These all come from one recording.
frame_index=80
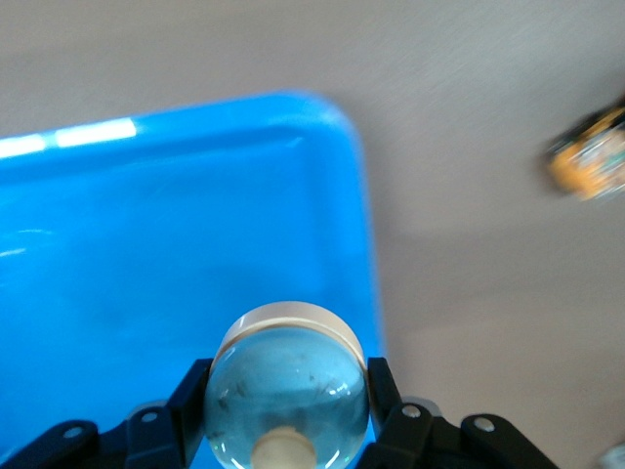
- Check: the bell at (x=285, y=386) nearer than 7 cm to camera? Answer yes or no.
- No
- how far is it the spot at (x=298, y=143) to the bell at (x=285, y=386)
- 12.5 cm
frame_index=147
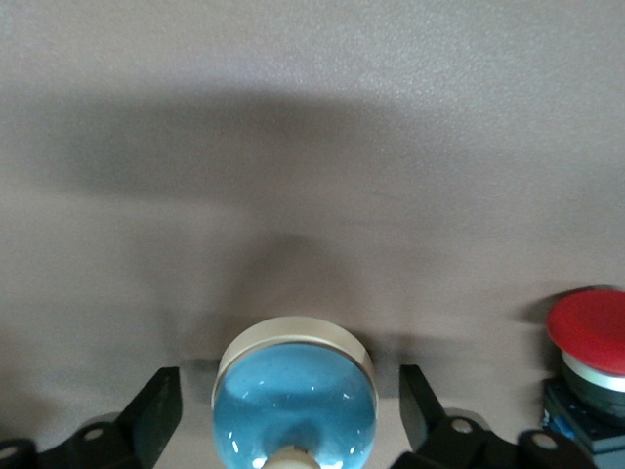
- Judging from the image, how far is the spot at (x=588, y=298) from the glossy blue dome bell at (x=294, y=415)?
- 10.3 cm
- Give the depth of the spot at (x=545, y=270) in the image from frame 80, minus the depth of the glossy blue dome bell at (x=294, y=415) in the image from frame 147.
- 11.9 cm
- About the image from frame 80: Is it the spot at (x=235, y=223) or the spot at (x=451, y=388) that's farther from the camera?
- The spot at (x=451, y=388)
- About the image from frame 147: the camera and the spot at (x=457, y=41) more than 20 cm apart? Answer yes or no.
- No
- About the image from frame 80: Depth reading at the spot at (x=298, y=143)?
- 20.0 cm
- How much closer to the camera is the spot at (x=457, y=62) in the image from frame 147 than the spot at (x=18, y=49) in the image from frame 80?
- 9.5 cm
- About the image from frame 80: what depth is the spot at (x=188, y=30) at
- 19.8 cm
